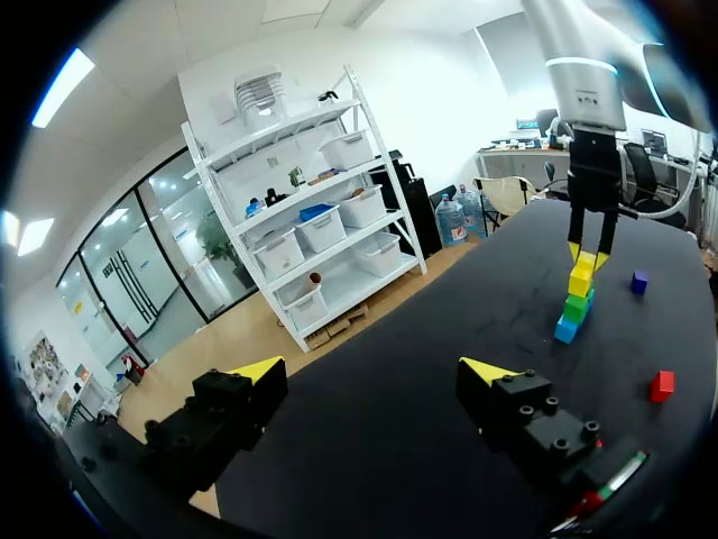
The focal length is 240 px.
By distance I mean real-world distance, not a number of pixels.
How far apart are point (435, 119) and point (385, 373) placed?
250.5 centimetres

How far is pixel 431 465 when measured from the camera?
19.8 centimetres

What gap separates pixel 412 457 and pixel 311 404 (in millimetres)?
188

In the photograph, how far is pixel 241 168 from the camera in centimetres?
142.9

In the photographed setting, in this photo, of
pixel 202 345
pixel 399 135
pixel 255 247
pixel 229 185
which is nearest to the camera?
pixel 255 247

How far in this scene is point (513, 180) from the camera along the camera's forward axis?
1277mm

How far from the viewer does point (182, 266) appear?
2.239 m

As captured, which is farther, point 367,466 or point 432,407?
point 432,407

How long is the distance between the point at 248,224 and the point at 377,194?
2.815 feet

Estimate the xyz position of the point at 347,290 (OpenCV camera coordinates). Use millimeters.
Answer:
(-171, 117, 1755)

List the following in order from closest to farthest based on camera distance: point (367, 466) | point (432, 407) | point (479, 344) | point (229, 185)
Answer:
1. point (367, 466)
2. point (432, 407)
3. point (479, 344)
4. point (229, 185)

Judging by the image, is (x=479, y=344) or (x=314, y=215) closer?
(x=479, y=344)

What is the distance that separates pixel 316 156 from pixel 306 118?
47.5 centimetres

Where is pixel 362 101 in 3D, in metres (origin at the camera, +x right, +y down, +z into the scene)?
(-0.047, -1.124, 1.239)

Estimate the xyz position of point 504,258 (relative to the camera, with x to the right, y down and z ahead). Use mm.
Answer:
(306, -36, 477)

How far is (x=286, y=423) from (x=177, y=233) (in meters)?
2.913

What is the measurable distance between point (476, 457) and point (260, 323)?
2.246 m

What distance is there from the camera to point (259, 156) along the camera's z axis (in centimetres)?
146.5

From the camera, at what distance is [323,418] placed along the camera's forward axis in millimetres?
305

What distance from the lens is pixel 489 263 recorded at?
1.596ft

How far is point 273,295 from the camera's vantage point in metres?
1.364

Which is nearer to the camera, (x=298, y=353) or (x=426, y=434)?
(x=426, y=434)

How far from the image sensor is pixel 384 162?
1.468 m
